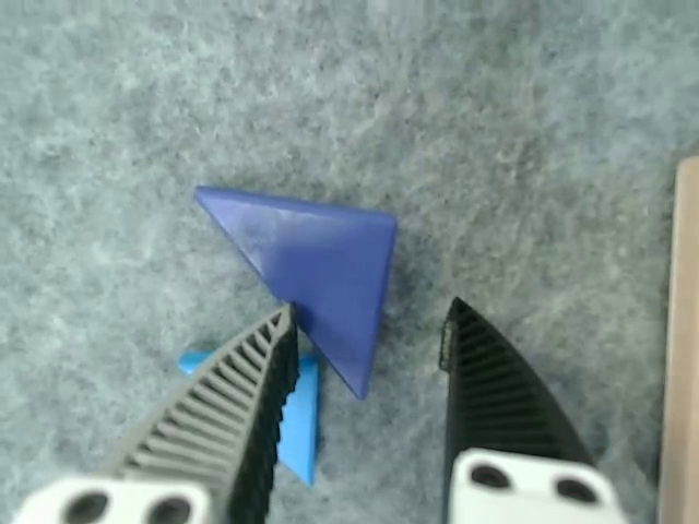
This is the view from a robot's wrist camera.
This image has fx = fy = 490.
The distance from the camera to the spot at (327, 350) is 11.1cm.
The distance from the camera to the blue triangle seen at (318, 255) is 10.6cm.
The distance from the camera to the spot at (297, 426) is 11.7cm.
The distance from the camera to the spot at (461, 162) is 11.1cm.
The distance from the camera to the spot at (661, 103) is 10.9cm.
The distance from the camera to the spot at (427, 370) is 12.0cm.
